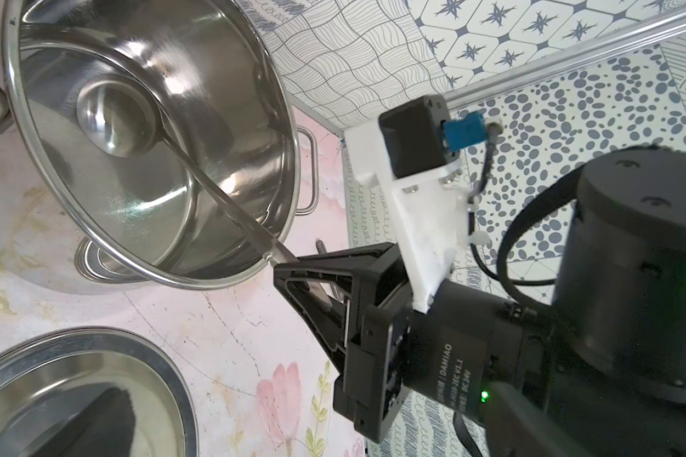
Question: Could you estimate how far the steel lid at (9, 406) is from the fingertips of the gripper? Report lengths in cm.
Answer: 31.6 cm

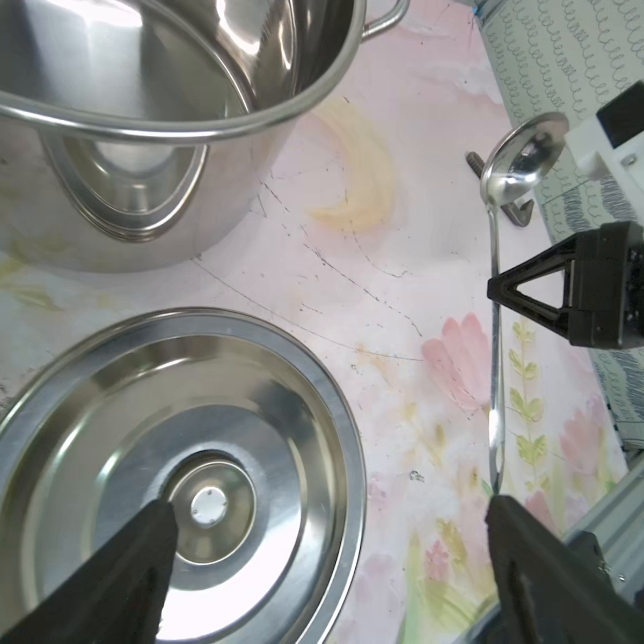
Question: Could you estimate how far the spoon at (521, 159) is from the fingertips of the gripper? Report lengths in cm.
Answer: 28.8 cm

